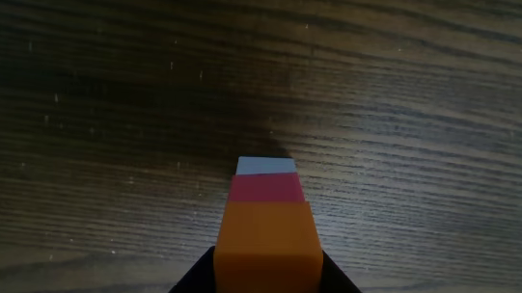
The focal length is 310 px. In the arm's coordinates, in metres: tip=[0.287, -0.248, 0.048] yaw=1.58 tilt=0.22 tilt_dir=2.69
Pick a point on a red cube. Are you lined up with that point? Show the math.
Red cube: at (266, 187)
Going straight down, the gripper lands at: (263, 266)
Offset right in the picture: about 0.002 m
Offset up in the picture: about 0.017 m
Picture right, in the arm's axes = (cos(yaw), sin(yaw)) = (cos(1.58), sin(1.58)) = (-0.009, 1.000)
Picture up, in the arm's axes = (-sin(yaw), cos(yaw)) = (-1.000, -0.009)
Move = offset right * picture right + offset up * picture up = 0.002 * (-0.009, 1.000) + 0.017 * (-1.000, -0.009) = (-0.017, 0.002) m
Target = tip + move = (0.287, -0.248) + (-0.017, 0.002) = (0.270, -0.246) m
Length of the move = sqrt((-0.017)^2 + 0.002^2) = 0.017 m
Lined up (within 0.02 m)? 0.017 < 0.02, so yes
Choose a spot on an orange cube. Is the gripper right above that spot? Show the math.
Orange cube: at (267, 236)
Going straight down, the gripper lands at: (263, 266)
Offset right in the picture: about 0.001 m
Offset up in the picture: about 0.015 m
Picture right, in the arm's axes = (cos(yaw), sin(yaw)) = (cos(1.58), sin(1.58)) = (-0.009, 1.000)
Picture up, in the arm's axes = (-sin(yaw), cos(yaw)) = (-1.000, -0.009)
Move = offset right * picture right + offset up * picture up = 0.001 * (-0.009, 1.000) + 0.015 * (-1.000, -0.009) = (-0.015, 0.001) m
Target = tip + move = (0.287, -0.248) + (-0.015, 0.001) = (0.272, -0.247) m
Length of the move = sqrt((-0.015)^2 + 0.001^2) = 0.015 m
Lined up (within 0.02 m)? 0.015 < 0.02, so yes
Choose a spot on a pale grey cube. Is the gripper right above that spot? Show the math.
Pale grey cube: at (267, 166)
Going straight down, the gripper lands at: (263, 266)
Offset right in the picture: about 0.003 m
Offset up in the picture: about 0.017 m
Picture right, in the arm's axes = (cos(yaw), sin(yaw)) = (cos(1.58), sin(1.58)) = (-0.009, 1.000)
Picture up, in the arm's axes = (-sin(yaw), cos(yaw)) = (-1.000, -0.009)
Move = offset right * picture right + offset up * picture up = 0.003 * (-0.009, 1.000) + 0.017 * (-1.000, -0.009) = (-0.017, 0.003) m
Target = tip + move = (0.287, -0.248) + (-0.017, 0.003) = (0.270, -0.245) m
Length of the move = sqrt((-0.017)^2 + 0.003^2) = 0.017 m
Lined up (within 0.02 m)? 0.017 < 0.02, so yes
